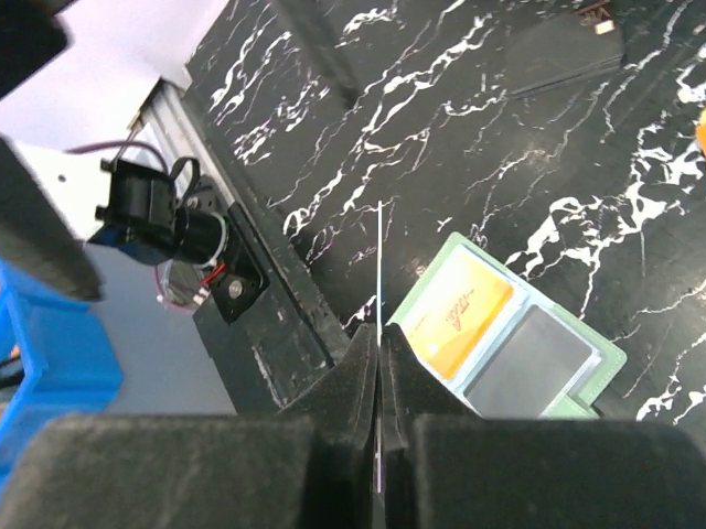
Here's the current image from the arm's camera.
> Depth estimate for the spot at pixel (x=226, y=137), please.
Approx. 61.4 centimetres.
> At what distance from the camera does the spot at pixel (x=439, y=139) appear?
Approx. 41.9 centimetres.
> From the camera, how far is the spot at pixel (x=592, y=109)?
Approx. 34.3 centimetres.
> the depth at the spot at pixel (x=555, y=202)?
Approx. 34.5 centimetres.
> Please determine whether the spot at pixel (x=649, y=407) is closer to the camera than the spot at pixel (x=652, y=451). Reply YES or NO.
NO.
